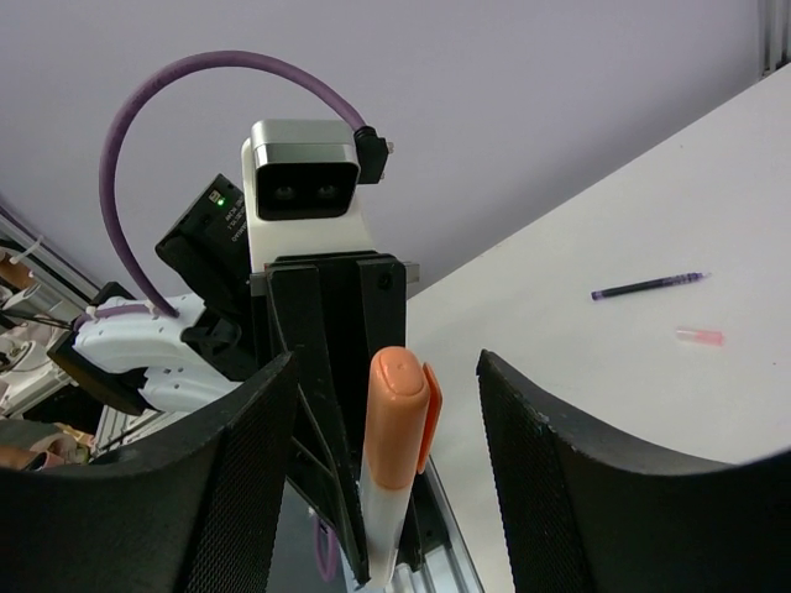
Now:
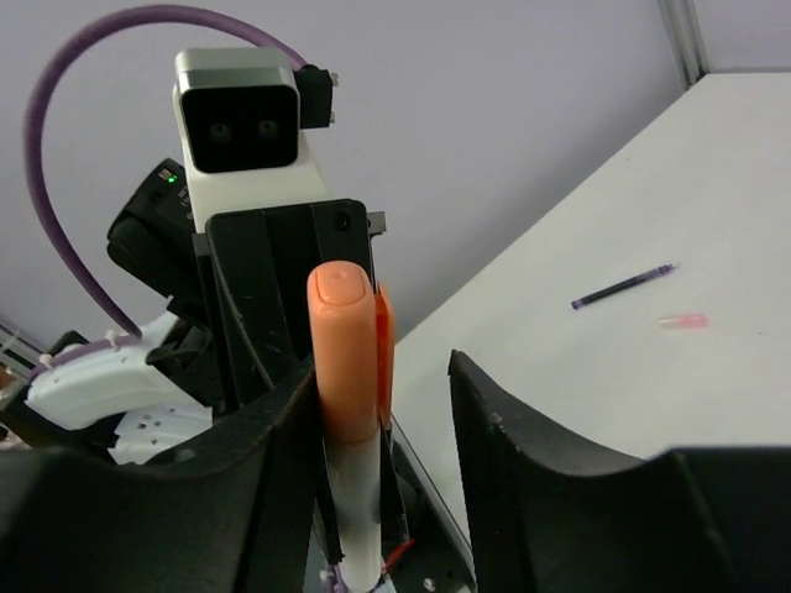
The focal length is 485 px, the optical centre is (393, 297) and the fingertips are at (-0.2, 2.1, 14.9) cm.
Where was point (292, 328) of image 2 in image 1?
[334, 375]
